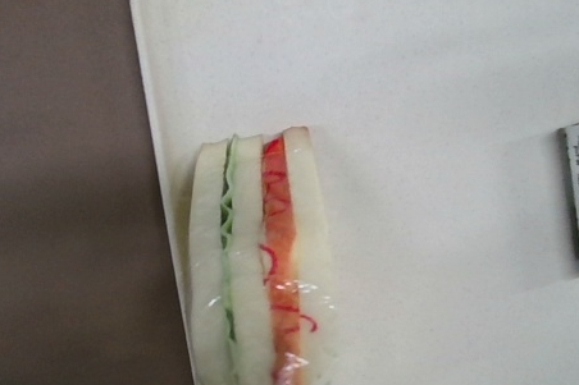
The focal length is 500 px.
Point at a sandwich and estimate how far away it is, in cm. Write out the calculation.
Position in the image: (259, 312)
Edges: (189, 329), (334, 319)
Size in pixels = √((334 − 189)² + (329 − 319)²) = 145 px
Actual size ≈ 4.4 cm
Distance from the camera = focal length × actual size / size in pixels = 500 × 4.4 / 145 = 15.2 cm
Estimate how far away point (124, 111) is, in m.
0.211
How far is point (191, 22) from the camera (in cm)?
20.3
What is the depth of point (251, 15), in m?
0.207
